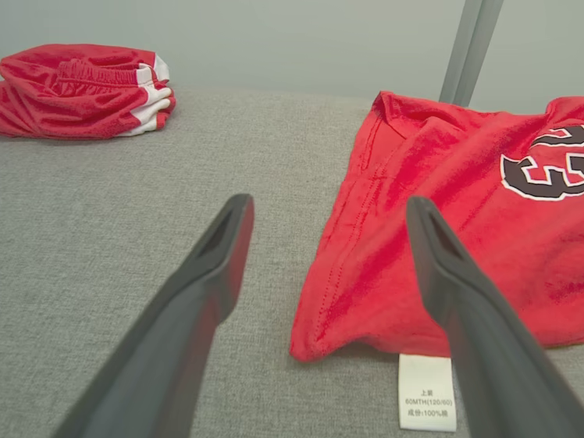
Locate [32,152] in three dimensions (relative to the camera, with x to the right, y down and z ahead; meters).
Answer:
(-0.214, -0.056, 0.323)

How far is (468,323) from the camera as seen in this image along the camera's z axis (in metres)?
0.07

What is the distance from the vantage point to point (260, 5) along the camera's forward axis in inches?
25.89

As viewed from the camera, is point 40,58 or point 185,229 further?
point 40,58

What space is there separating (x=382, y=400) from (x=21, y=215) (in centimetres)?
25.3

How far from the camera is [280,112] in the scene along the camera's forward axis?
0.40 meters

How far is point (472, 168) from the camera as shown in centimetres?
28.5

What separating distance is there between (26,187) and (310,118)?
0.25 m

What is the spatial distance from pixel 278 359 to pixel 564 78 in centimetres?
83.0

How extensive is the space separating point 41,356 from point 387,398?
0.17 m

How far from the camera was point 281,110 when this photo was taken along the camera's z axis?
1.311 feet

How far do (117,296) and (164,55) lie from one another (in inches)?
25.43

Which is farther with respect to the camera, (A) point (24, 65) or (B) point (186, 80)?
(B) point (186, 80)

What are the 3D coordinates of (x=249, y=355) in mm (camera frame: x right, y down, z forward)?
(-20, 67, 194)

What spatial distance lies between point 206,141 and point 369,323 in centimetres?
22.4

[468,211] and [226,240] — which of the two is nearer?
[226,240]

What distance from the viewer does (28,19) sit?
2.328 ft

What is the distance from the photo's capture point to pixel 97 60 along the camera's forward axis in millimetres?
414

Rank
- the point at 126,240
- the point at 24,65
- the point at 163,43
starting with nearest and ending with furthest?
the point at 126,240 → the point at 24,65 → the point at 163,43

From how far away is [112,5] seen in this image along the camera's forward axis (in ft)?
2.23

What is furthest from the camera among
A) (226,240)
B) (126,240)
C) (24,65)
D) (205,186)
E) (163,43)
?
(163,43)

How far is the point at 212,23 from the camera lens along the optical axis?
687mm

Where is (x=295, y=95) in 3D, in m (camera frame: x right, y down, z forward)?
(0.006, -0.149, 0.445)
